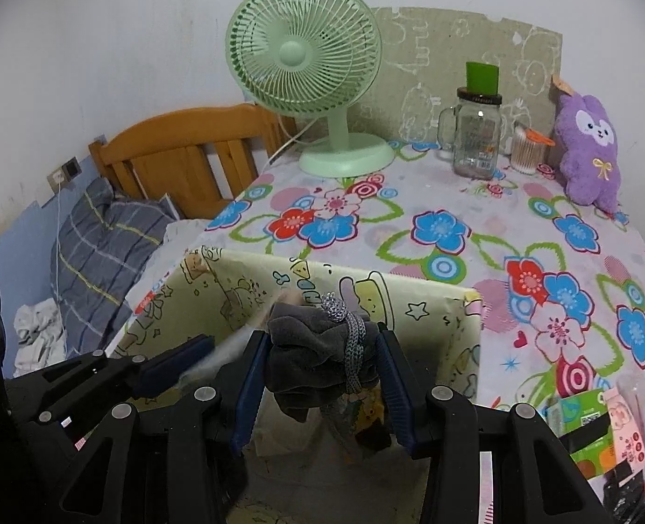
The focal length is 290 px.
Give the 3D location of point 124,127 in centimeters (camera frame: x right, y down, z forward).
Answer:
(-71.3, -48.8, 76.9)

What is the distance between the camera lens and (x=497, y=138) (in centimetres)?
35.4

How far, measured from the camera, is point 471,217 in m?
0.34

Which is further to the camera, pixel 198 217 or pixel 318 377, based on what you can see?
pixel 198 217

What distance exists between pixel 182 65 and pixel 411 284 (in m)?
0.79

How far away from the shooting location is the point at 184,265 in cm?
18.9

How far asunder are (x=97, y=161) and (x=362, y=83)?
3.854ft

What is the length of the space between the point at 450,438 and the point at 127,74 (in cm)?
106.6

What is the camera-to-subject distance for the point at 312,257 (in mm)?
323

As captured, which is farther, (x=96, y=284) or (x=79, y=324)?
(x=96, y=284)

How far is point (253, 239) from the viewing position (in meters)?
0.36

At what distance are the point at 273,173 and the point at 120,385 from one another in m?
0.46

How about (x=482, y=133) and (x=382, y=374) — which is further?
(x=482, y=133)

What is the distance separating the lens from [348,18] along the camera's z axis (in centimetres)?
25.1

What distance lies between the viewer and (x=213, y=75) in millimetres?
563

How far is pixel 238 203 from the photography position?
1.442 feet

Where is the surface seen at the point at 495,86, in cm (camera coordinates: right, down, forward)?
(25.1, -25.7, 30.5)

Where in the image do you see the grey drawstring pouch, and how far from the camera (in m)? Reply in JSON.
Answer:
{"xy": [316, 348], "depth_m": 0.105}
